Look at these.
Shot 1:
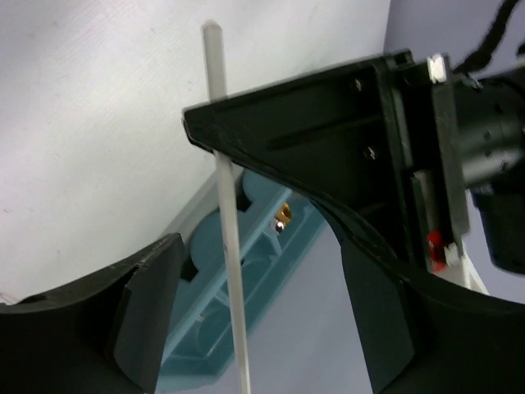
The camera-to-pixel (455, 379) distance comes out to 66 millimeters.
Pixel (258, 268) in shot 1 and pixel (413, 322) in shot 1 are 589 millimeters apart.
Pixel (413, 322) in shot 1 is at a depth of 81 millimeters.
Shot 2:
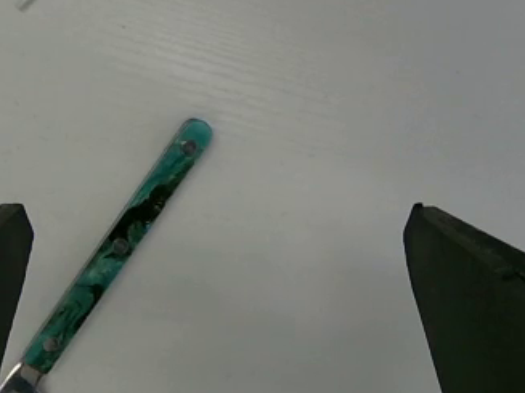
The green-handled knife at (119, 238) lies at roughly 243 millimeters from the camera.
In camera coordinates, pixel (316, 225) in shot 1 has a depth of 694 millimeters.
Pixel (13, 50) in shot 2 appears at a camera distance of 222 millimeters.
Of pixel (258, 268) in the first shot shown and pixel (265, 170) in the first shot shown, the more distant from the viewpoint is pixel (258, 268) in the first shot shown.
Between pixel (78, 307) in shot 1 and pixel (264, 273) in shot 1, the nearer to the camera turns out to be pixel (78, 307) in shot 1.
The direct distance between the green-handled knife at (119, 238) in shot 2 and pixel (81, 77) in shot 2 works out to 63 millimeters.
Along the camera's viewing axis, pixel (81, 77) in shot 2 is 231 millimeters out.
